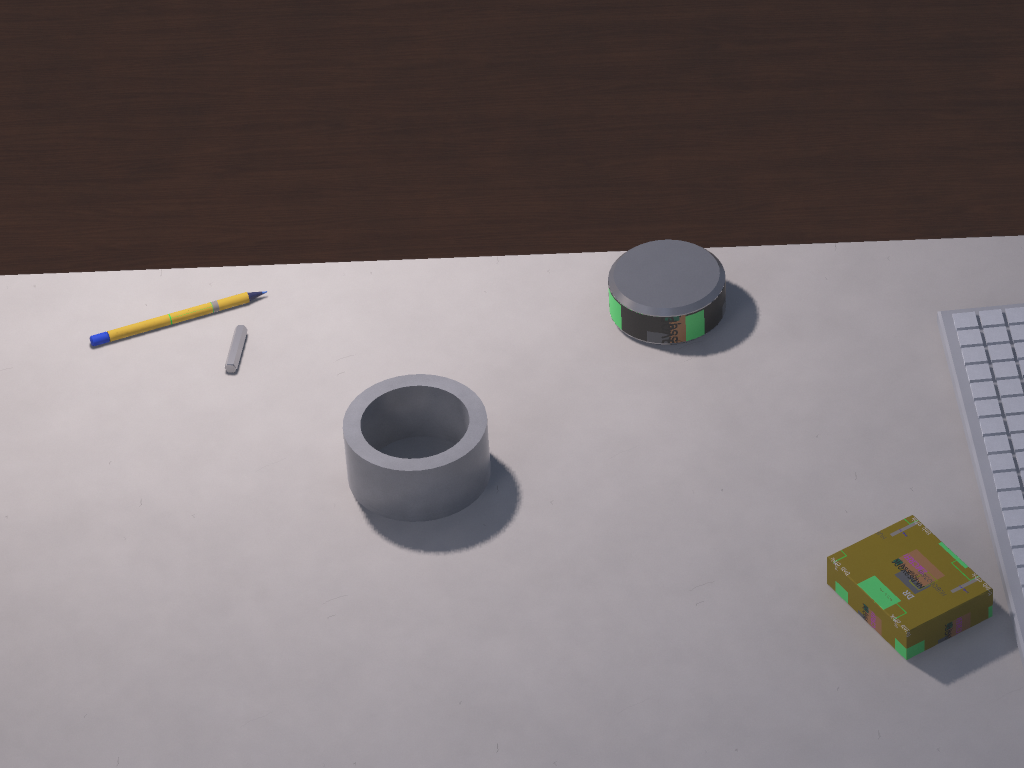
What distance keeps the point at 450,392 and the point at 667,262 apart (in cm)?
21.5

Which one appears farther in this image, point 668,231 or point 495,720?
point 668,231

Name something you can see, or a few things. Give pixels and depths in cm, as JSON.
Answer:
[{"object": "pen", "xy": [174, 318], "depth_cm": 324.5}, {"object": "can", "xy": [667, 292], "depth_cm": 319.6}]

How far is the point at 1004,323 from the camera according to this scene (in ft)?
10.433

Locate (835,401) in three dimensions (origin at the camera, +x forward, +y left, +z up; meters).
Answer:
(3.152, -0.229, -0.012)

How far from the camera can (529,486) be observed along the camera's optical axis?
3101 millimetres

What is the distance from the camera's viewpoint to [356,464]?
307.2 centimetres

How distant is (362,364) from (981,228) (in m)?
1.393

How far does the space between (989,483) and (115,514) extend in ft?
1.992

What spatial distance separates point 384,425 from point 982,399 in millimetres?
421

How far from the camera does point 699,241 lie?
4472 millimetres

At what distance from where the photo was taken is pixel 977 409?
10.212 ft

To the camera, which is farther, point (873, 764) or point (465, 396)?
point (465, 396)

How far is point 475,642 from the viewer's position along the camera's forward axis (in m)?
2.988

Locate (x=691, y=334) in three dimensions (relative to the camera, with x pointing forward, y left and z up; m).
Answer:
(3.199, -0.129, 0.036)

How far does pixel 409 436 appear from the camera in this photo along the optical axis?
314.4cm

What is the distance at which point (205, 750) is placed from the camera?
292.4 cm

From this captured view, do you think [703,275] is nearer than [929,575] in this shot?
No
